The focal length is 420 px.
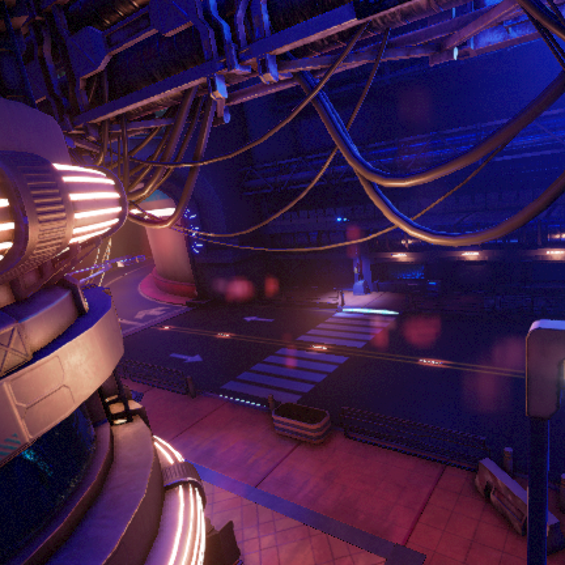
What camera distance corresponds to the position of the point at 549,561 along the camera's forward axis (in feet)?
28.3

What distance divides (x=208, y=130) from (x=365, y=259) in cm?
2433

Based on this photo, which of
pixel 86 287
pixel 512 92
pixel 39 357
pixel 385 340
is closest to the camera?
pixel 39 357

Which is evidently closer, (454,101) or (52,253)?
(52,253)

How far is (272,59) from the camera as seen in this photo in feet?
20.7

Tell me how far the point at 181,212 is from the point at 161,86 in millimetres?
2852

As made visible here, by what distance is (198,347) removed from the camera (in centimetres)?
2716

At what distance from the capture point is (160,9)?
287 inches

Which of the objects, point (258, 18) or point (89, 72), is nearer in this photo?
point (258, 18)

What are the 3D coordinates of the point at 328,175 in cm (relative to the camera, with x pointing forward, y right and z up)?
(3040, 346, 756)

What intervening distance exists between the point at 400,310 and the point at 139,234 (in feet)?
199

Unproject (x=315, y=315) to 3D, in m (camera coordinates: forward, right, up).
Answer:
(29.37, 2.46, -2.43)

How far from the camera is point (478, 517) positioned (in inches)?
400

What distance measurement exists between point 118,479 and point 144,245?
76.0 metres

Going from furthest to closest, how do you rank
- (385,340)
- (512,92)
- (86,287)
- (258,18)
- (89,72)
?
(512,92)
(385,340)
(89,72)
(86,287)
(258,18)

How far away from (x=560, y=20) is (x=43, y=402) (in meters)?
6.29

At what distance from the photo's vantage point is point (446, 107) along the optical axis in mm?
35664

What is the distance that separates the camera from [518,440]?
13.0 meters

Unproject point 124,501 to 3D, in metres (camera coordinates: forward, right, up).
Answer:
(5.34, -1.98, -2.80)

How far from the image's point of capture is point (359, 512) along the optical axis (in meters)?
11.1

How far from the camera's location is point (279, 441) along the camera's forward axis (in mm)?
15136

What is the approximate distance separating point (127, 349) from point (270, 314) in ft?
33.0

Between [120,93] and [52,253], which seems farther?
[120,93]
